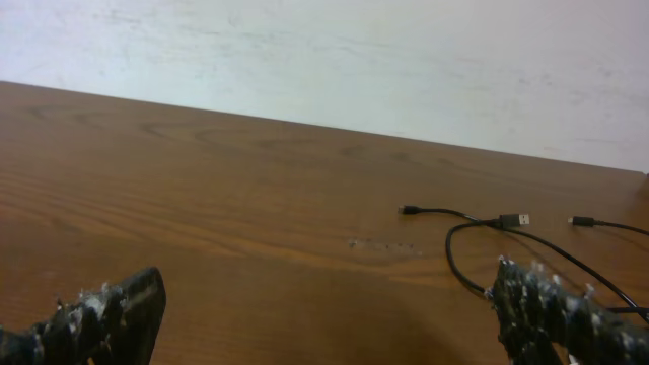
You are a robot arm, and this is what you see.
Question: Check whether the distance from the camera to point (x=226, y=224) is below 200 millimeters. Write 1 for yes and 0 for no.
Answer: 0

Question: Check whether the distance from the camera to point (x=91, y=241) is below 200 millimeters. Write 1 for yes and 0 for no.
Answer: 0

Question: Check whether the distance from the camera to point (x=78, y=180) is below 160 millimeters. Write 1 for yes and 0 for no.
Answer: 0

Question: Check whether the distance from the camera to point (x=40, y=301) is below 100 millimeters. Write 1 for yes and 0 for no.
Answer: 0

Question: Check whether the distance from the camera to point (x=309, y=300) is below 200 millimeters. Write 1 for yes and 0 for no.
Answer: 0

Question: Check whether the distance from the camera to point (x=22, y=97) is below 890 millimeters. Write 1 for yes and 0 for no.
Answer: 1

